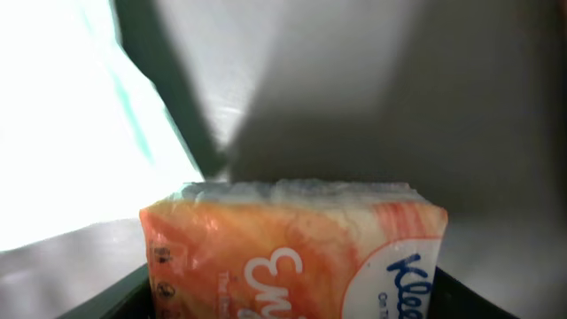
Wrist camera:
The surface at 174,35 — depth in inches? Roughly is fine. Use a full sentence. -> The range from the camera to the surface at 174,35 is 4 inches.
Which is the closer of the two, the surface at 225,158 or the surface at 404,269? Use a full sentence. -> Comparing the surface at 225,158 with the surface at 404,269, the nearer to the camera is the surface at 404,269.
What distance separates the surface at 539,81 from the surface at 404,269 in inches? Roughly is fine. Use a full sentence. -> A straight line from the surface at 539,81 to the surface at 404,269 would be 3 inches long.
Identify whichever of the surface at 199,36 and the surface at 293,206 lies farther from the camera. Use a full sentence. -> In this photo, of the surface at 199,36 and the surface at 293,206, the more distant one is the surface at 199,36.
